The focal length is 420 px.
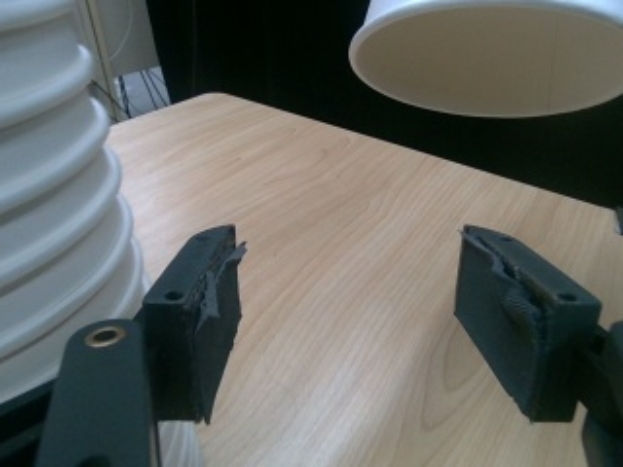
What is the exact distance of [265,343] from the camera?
25.4 centimetres

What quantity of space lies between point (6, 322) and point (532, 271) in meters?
0.101

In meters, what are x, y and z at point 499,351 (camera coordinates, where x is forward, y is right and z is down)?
(0.084, 0.037, 0.023)

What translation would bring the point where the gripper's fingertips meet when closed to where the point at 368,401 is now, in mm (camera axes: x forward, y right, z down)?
(112, 23, 83)

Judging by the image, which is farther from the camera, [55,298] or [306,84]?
[306,84]

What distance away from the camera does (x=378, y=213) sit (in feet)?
1.217

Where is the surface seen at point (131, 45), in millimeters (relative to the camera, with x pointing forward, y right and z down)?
(1530, -660, -689)

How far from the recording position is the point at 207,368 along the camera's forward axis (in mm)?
77

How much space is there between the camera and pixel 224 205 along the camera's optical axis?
375 mm

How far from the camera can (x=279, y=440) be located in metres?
0.207

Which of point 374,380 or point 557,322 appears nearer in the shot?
point 557,322

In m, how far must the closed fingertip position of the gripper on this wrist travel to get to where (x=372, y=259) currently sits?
0.211

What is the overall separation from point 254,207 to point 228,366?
0.542 feet

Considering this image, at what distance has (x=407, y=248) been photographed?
0.334 metres

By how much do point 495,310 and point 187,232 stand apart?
0.290 meters

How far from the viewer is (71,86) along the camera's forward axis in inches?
3.19

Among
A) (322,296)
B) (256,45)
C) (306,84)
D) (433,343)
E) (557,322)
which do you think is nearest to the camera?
(557,322)

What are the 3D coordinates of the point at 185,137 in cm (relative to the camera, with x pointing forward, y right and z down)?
(48.7, -14.6, -11.2)

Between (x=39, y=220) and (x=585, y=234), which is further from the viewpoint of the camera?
(x=585, y=234)

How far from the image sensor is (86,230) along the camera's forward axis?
0.292 feet

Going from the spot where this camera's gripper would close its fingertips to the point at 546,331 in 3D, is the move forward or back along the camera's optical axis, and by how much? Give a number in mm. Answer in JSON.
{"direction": "back", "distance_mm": 42}

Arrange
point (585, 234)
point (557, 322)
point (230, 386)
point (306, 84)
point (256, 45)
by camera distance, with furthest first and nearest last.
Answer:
point (256, 45) → point (306, 84) → point (585, 234) → point (230, 386) → point (557, 322)

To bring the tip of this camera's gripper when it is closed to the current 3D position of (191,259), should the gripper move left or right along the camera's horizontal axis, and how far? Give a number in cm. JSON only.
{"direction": "left", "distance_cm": 3.2}

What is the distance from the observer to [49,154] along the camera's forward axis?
0.079 meters

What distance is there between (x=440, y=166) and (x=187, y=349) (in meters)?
0.417

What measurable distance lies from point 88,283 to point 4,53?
47 mm

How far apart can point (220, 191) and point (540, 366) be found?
0.349m
